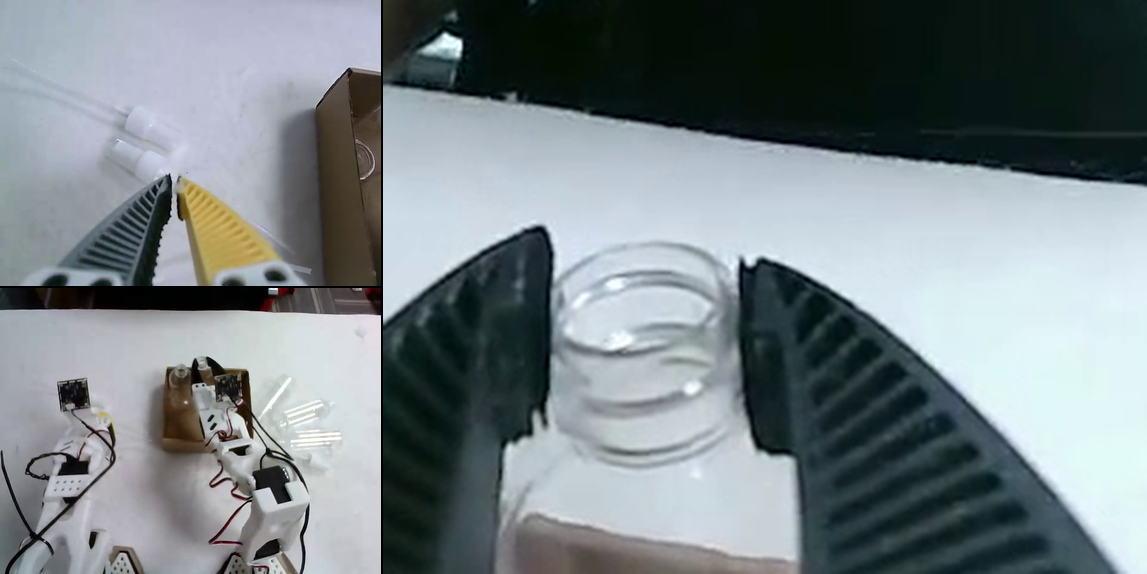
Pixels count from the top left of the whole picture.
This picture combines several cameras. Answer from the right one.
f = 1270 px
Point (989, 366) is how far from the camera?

Maybe 30.9 cm.

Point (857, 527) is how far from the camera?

Maybe 10.0 cm.

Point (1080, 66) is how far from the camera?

Maybe 52.6 cm.

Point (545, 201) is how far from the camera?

Maybe 36.1 cm.

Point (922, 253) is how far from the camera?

Maybe 34.9 cm.

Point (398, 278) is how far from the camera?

Maybe 32.6 cm.

